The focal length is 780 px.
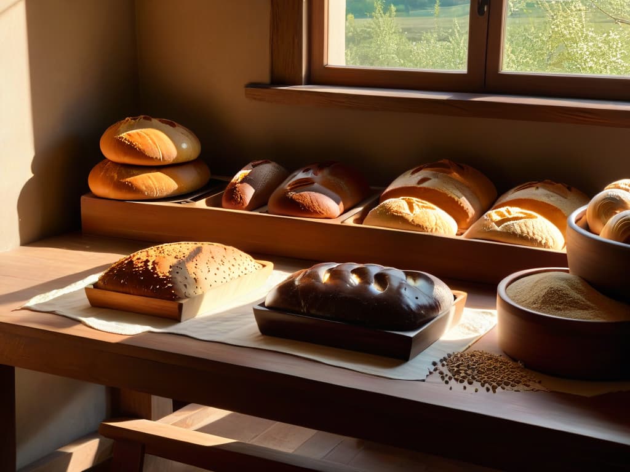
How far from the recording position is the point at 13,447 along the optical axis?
1.81 m

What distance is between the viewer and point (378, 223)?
191 cm

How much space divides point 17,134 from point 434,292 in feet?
4.06

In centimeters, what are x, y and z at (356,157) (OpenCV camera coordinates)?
(12, -23, 231)

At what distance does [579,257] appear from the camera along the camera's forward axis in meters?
1.38

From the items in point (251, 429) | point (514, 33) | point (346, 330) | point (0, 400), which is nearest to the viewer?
point (346, 330)

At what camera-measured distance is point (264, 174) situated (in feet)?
7.09

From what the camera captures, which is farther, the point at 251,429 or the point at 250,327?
the point at 251,429

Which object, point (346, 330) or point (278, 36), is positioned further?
point (278, 36)

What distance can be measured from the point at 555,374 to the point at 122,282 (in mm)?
878

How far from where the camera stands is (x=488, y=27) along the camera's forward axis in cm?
209

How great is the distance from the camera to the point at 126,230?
2.18 meters

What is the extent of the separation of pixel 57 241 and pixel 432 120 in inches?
43.5

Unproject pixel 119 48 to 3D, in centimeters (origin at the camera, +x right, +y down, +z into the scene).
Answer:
(-61, -58, 243)

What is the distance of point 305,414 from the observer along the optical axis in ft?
4.54

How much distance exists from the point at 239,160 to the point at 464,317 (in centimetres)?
109

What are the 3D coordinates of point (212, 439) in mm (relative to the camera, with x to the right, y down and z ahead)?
(-232, 461, 1773)

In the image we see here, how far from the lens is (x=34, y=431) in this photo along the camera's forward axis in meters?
2.20

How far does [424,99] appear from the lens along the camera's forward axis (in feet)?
6.84

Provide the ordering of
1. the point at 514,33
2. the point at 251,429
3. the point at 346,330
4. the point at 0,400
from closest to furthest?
1. the point at 346,330
2. the point at 0,400
3. the point at 514,33
4. the point at 251,429

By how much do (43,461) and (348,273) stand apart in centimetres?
123

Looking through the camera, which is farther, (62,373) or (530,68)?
(530,68)

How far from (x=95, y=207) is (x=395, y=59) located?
37.4 inches
